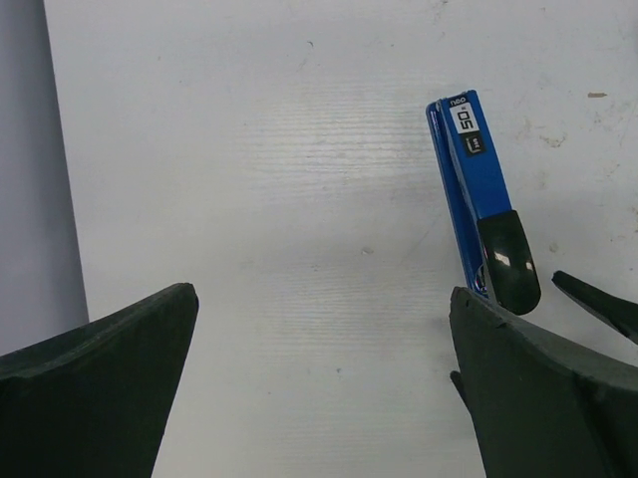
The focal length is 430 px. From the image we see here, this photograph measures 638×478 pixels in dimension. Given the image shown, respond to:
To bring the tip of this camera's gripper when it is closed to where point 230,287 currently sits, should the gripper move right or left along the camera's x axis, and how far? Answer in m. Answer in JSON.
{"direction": "left", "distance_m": 0.070}

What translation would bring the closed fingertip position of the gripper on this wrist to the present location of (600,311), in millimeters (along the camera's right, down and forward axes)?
(153, 21, 78)

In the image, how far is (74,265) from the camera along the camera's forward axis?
1.154ft

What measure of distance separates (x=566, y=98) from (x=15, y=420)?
0.341 metres

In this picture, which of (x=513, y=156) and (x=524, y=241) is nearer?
(x=524, y=241)

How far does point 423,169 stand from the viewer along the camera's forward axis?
31.2cm

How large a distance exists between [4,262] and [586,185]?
413 millimetres

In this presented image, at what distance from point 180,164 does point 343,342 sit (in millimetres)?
184

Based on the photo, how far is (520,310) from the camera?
259 mm

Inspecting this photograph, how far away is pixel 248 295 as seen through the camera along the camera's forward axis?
340mm

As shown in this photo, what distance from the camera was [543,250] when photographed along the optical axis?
0.310 m

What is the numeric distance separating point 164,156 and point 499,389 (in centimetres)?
29.8

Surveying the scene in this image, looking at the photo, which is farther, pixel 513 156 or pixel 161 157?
pixel 161 157

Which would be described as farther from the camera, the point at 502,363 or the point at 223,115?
the point at 223,115

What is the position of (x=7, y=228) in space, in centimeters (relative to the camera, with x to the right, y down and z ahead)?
(-21.7, -0.7, 30.7)

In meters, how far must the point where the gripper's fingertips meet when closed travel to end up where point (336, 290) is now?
0.184

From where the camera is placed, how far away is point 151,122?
32.9 cm

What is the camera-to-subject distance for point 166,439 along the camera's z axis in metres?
0.366

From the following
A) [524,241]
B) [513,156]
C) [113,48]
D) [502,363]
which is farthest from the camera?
[113,48]

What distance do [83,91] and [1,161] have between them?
76 millimetres

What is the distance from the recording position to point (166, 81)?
323mm

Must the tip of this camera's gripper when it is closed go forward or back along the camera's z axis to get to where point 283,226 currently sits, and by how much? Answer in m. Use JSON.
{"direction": "forward", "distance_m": 0.180}

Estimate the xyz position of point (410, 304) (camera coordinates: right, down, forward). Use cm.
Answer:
(7.0, 5.0, 32.7)

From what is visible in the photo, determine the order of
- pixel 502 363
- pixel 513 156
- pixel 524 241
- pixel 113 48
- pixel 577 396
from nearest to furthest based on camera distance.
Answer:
pixel 577 396 → pixel 502 363 → pixel 524 241 → pixel 513 156 → pixel 113 48

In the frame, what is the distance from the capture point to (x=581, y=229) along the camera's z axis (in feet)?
1.001

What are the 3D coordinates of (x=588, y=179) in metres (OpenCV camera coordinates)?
(0.193, -0.043, 0.300)

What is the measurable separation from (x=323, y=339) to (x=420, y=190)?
0.136 metres
